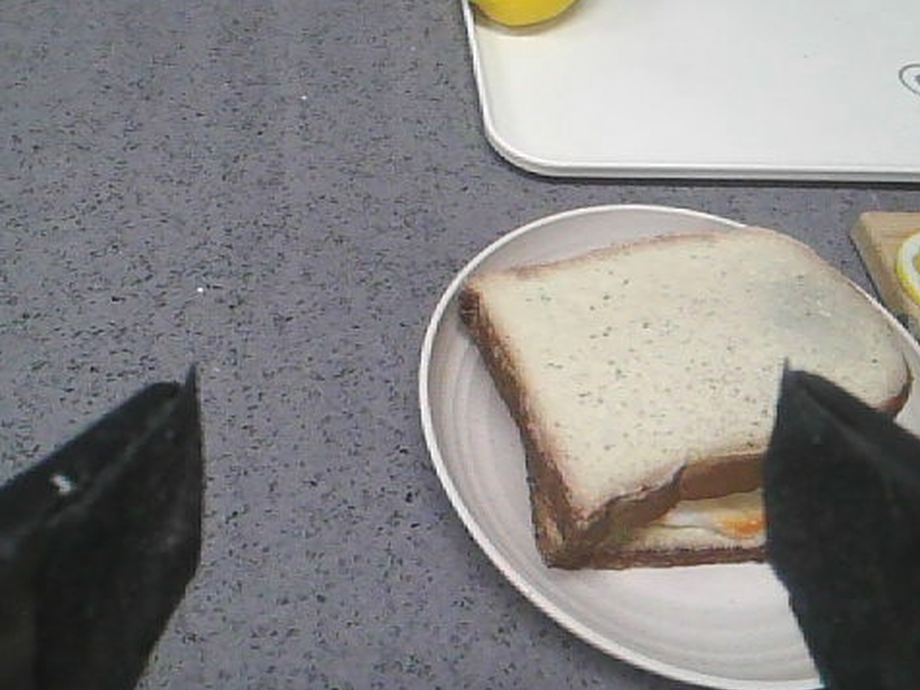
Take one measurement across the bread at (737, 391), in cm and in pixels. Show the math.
True size ≈ 13.9 cm
Edges: (520, 435), (903, 359)
Size in pixels = sqrt((903 - 520)^2 + (435 - 359)^2) = 390 px
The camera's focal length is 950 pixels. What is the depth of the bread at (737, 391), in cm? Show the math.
Distance = focal length * true size / size in pixels = 950 * 13.9 / 390 = 33.9 cm
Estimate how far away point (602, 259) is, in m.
0.355
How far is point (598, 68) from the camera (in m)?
0.522
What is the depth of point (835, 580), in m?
0.092
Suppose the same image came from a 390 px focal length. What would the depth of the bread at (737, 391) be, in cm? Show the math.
Distance = focal length * true size / size in pixels = 390 * 13.9 / 390 = 13.9 cm
